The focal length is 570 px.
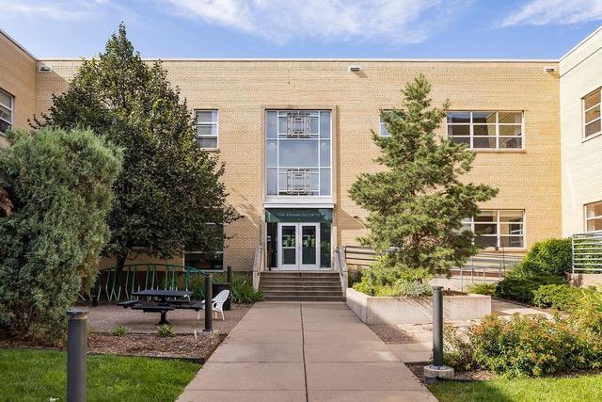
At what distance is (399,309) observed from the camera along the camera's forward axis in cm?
1291

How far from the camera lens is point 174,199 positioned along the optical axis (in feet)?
55.7

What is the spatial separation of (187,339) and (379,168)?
52.1 feet

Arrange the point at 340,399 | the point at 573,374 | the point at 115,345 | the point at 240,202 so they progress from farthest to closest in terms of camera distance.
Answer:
the point at 240,202 > the point at 115,345 > the point at 573,374 > the point at 340,399

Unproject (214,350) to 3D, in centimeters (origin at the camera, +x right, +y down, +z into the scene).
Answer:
(-136, 236, 893)

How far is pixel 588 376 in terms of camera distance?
7059mm

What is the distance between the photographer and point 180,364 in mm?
7547

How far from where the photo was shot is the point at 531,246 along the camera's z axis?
22969mm

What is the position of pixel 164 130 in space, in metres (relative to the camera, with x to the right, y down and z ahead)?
(-4.16, -2.14, 17.20)

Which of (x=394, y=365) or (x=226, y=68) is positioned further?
(x=226, y=68)

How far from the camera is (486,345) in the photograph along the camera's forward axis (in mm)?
7406

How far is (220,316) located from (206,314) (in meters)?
3.68

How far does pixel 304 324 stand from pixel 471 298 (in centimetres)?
407

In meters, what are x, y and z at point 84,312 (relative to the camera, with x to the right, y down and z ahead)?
(-1.65, 0.84, 4.31)

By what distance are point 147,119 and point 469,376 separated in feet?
42.1

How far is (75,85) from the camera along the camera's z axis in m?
17.8

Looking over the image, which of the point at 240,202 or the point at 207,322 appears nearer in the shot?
the point at 207,322

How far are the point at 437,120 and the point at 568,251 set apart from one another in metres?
8.33

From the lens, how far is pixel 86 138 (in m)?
8.89

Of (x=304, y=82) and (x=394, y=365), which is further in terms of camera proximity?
(x=304, y=82)

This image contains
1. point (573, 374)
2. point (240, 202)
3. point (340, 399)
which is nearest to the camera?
point (340, 399)

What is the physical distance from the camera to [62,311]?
335 inches

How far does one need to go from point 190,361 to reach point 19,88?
62.2 feet
